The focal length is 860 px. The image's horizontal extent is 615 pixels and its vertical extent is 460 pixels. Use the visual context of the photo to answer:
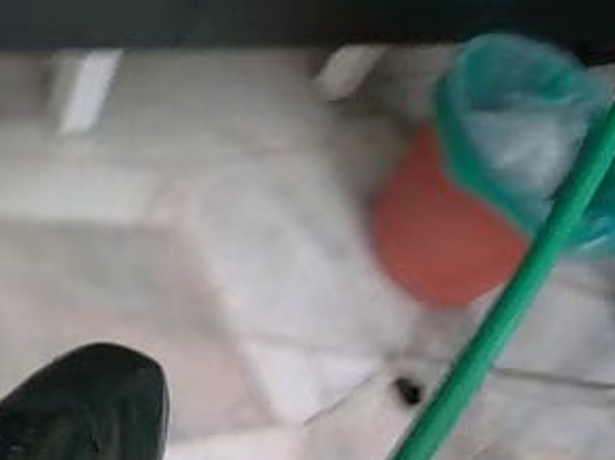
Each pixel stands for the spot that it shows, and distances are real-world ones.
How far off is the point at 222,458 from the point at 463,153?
40.0cm

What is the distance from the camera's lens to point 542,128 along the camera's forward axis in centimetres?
100.1

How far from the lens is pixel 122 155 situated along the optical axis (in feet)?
3.265

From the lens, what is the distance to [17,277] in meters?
0.866

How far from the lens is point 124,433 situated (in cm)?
8.4

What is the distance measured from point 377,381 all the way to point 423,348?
9.2 cm

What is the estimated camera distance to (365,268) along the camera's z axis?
107.6 cm

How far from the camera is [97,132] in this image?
3.274 ft

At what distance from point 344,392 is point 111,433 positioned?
0.898 m

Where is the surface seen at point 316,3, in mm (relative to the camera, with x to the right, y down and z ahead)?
(11, -219, 867)

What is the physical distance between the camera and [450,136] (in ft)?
2.959

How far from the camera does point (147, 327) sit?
897 millimetres

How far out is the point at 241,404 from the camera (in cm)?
89.9

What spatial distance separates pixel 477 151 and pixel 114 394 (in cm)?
82.5

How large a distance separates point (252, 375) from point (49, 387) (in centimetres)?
85.3

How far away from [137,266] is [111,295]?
47 millimetres

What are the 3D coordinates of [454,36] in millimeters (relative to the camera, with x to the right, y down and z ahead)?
(178, -229, 1043)

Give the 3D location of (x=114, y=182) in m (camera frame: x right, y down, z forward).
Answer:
(-0.210, -0.049, 0.972)
